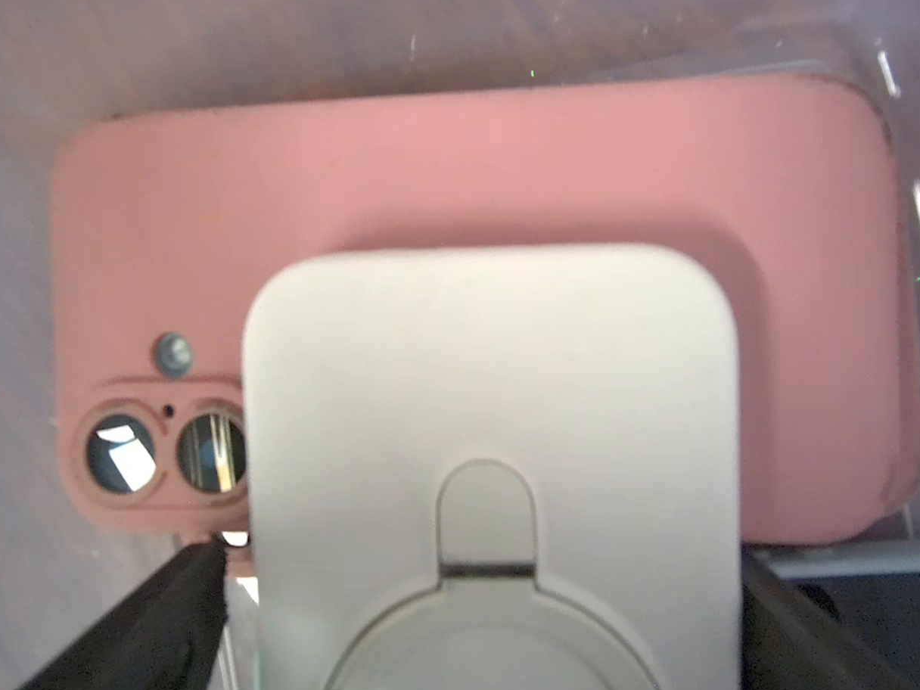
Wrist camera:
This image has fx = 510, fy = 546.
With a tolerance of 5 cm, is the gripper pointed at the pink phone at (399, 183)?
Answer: No
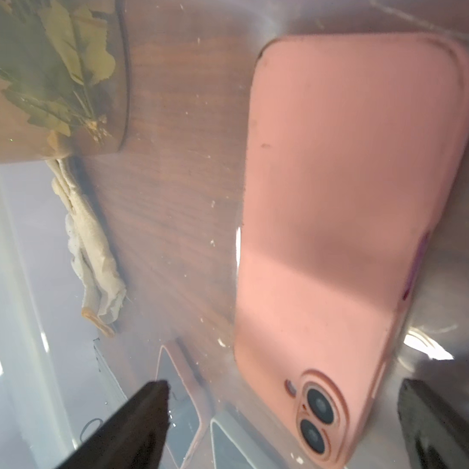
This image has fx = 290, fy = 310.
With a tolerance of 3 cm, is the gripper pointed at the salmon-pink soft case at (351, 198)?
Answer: No
